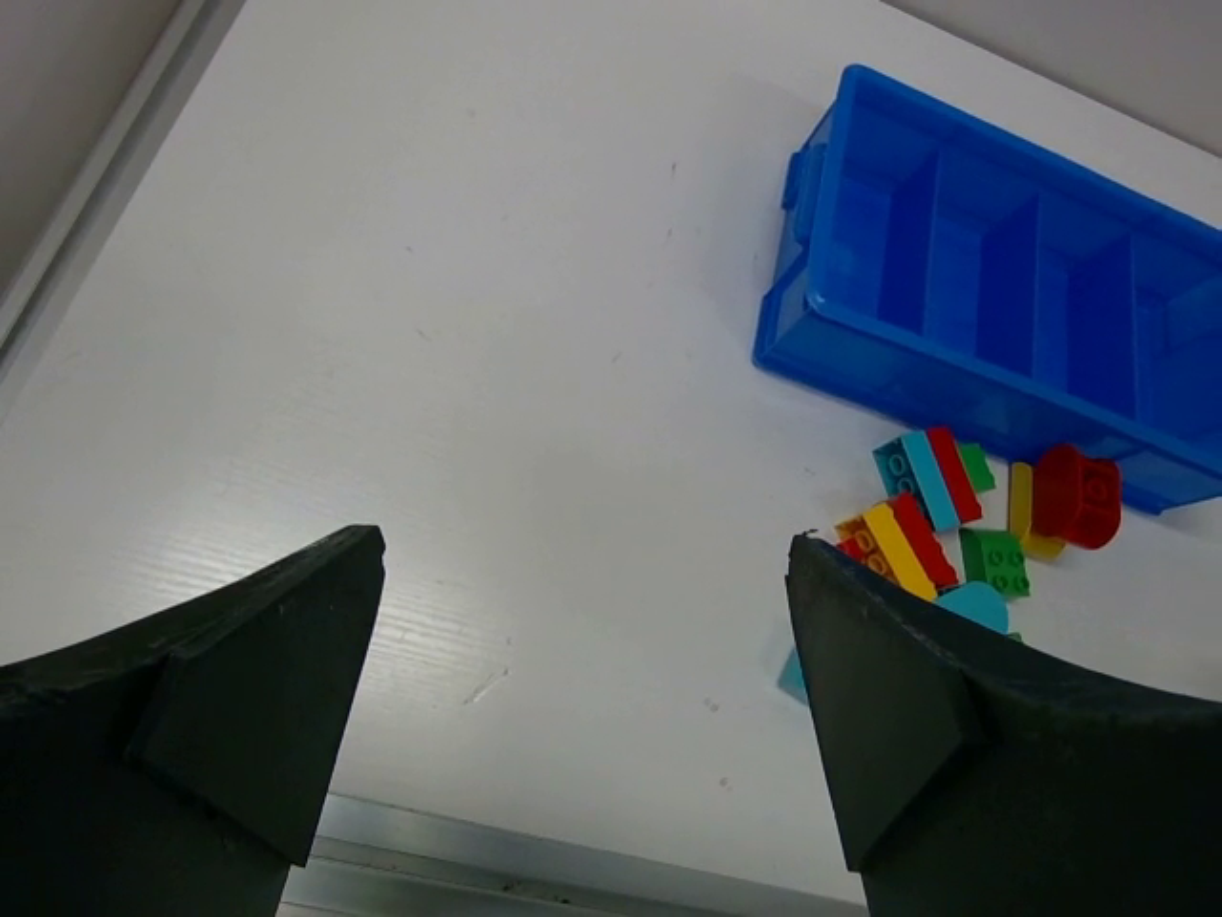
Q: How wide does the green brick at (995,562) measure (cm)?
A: 3.6 cm.
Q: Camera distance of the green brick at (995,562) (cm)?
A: 47.1 cm.
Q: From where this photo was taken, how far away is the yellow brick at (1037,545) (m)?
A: 0.493 m.
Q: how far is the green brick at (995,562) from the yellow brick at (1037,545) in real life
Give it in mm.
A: 46 mm.
